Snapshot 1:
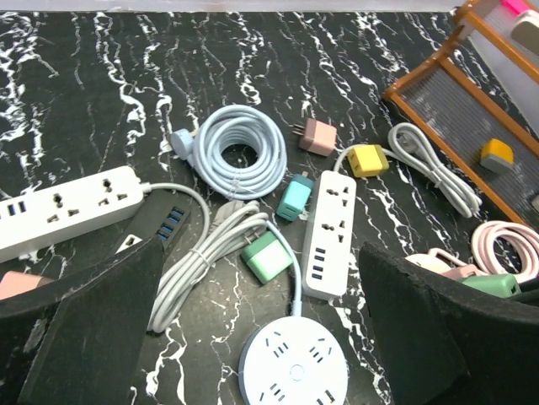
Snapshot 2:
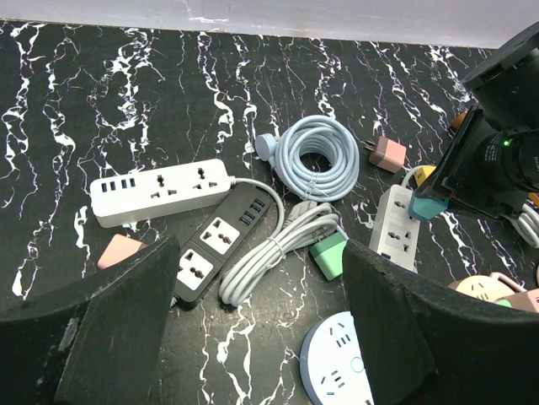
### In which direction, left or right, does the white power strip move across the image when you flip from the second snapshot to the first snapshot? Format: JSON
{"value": "right"}

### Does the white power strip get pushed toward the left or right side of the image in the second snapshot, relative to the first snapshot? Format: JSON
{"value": "left"}

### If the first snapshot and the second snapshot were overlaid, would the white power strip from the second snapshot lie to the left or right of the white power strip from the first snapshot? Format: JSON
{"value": "left"}

